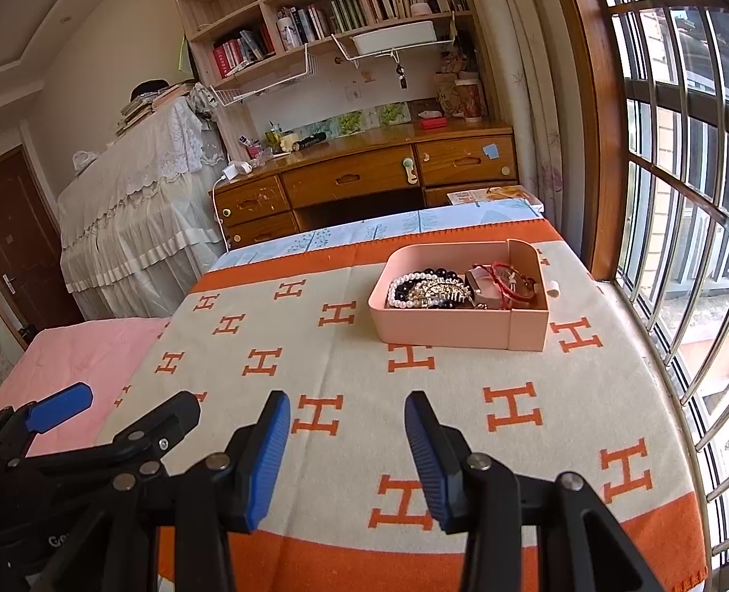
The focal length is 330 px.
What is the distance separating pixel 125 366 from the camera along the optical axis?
682 millimetres

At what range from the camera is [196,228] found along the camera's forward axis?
128.2 centimetres

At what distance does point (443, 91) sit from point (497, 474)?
146.8 centimetres

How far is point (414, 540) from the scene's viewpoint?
6.88 inches

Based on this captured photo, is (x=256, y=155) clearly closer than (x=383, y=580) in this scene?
No

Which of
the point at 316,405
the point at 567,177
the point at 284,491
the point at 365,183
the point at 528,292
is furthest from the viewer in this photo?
the point at 365,183

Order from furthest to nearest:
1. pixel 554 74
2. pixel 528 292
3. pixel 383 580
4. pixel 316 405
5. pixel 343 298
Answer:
pixel 554 74
pixel 343 298
pixel 528 292
pixel 316 405
pixel 383 580

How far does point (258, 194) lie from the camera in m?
1.191

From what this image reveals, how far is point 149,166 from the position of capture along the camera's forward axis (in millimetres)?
1221

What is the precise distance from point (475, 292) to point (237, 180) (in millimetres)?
1179

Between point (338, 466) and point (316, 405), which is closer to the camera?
point (338, 466)

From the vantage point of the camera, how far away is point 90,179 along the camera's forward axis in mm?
1378

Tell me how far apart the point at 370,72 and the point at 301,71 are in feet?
1.070

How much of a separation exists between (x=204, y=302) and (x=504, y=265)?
491mm

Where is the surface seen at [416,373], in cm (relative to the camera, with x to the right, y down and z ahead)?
(5.0, 7.3, 30.0)

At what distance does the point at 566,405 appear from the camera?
0.224 metres

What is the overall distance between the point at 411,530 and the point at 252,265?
0.542 meters

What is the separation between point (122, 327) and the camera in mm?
873

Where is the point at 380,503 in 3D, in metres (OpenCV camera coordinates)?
(0.014, 0.152, 0.204)

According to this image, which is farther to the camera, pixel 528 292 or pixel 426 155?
pixel 426 155

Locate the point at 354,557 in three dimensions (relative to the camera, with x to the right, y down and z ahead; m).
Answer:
(-0.004, 0.180, 0.172)

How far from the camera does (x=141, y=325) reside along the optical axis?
842 millimetres

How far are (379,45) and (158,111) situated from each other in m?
1.061
